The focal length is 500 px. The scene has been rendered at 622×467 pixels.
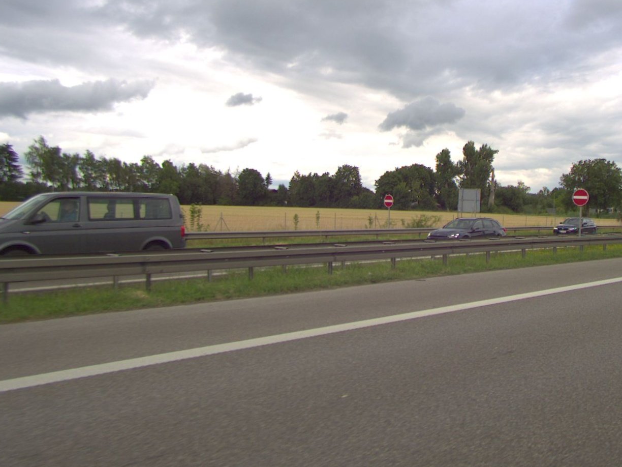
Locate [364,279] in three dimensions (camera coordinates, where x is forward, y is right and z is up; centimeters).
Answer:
(1097, 119, -95)

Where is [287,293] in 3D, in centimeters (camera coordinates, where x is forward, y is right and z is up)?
(938, -40, -105)

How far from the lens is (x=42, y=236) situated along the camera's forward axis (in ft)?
39.0

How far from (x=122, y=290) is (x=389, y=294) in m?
5.23

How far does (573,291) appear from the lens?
951 cm

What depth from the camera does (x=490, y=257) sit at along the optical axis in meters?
16.7

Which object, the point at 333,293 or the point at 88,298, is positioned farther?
the point at 333,293

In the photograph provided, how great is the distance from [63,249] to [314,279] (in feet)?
19.4

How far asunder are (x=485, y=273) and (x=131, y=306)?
27.3 ft

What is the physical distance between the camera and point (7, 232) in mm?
11580

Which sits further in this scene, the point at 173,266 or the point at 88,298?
the point at 173,266

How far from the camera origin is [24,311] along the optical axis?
7.40 metres

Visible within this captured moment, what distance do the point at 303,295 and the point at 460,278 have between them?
13.6 feet

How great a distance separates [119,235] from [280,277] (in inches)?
183

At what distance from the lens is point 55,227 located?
1203 centimetres

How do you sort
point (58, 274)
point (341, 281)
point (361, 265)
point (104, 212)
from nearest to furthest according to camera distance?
point (58, 274) → point (341, 281) → point (104, 212) → point (361, 265)

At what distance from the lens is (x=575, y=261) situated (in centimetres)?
1529

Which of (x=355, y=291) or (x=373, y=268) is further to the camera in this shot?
(x=373, y=268)

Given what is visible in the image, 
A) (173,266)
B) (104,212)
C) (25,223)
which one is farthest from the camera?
(104,212)

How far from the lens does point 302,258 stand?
10.5m

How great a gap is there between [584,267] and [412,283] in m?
6.35

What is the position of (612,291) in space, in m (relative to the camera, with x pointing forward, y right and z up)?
(9.48, 5.98, -1.11)

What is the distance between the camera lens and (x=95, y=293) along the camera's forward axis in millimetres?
8654
